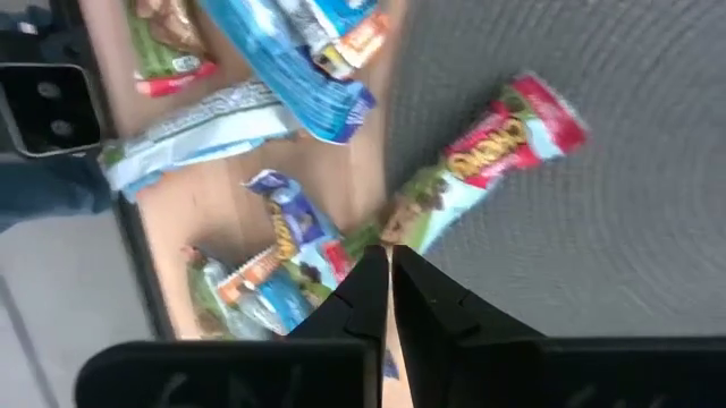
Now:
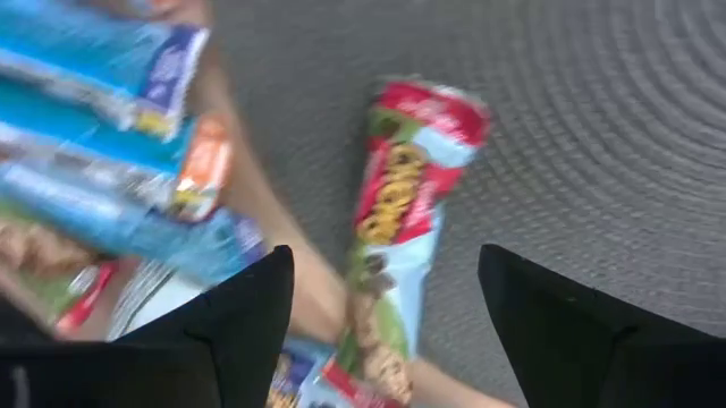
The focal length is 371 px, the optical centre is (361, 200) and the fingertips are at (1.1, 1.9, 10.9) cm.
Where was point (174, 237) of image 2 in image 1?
[310, 78]
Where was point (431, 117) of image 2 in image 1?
[547, 116]
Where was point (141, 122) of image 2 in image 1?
out of view
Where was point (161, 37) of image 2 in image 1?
out of view
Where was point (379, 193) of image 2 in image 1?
[480, 142]
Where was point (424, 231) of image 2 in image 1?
[482, 186]
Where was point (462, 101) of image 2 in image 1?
[572, 119]
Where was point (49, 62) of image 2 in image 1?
out of view
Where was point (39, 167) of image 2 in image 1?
out of view
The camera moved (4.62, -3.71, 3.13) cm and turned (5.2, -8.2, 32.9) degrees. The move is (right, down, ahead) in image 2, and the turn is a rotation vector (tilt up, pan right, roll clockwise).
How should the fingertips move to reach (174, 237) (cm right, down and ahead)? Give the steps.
Same point in image 1: (310, 78)
Lens distortion: small
Corrected for the turn = (310, 78) rotated by (-5.2, 8.2, -32.9) degrees = (315, 145)
Disparity in x = 315 - 174 = 141 px
Pixels from centre = 315 - 361 = -46 px
Depth = (focal length * move right - pixels from centre * move ahead) / disparity = (371 * 4.62 - (-46) * 3.13) / 141 = (1714.02 - (-143.98)) / 141 = 1858 / 141 = 13.2 cm
Right of the camera = (x - centre x) * depth / focal length = (174 - 361) * 13.2 / 371 = -6.7 cm
Down from the camera = (y - centre y) * depth / focal length = (237 - 200) * 13.2 / 371 = 1.3 cm
Offset = (right, down, depth) - fingertips = (-6.7, 1.3, 13.2) - (1.1, 1.9, 10.9) = (-7.8, -0.6, 2.3) cm
Between the fingers? no
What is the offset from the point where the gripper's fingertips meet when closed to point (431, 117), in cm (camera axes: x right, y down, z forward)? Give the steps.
Same point in image 1: (547, 116)
Lens distortion: small
Corrected for the turn = (547, 116) rotated by (-5.2, 8.2, -32.9) degrees = (537, 38)
Disparity in x = 537 - 431 = 106 px
Pixels from centre = 537 - 361 = 176 px
Depth = (focal length * move right - pixels from centre * move ahead) / disparity = (371 * 4.62 - 176 * 3.13) / 106 = (1714.02 - 550.88) / 106 = 1163.14 / 106 = 11.0 cm
Right of the camera = (x - centre x) * depth / focal length = (431 - 361) * 11.0 / 371 = 2.1 cm
Down from the camera = (y - centre y) * depth / focal length = (117 - 200) * 11.0 / 371 = -2.5 cm
Offset = (right, down, depth) - fingertips = (2.1, -2.5, 11.0) - (1.1, 1.9, 10.9) = (1.0, -4.4, 0.1) cm
Between the fingers? no
